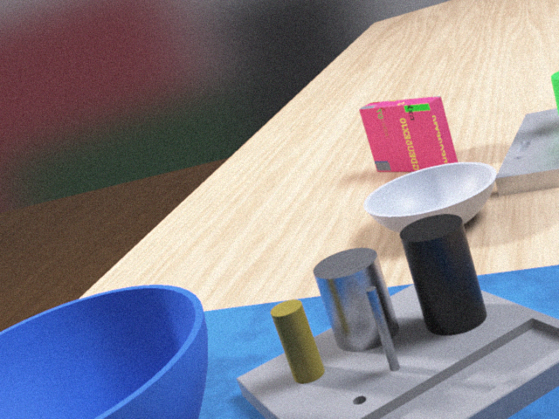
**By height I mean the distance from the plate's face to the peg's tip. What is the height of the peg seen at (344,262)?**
about 44 mm

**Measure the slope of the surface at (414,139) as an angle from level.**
about 90°

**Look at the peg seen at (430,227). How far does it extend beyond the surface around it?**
about 53 mm

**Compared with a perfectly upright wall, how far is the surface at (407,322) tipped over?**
about 90°

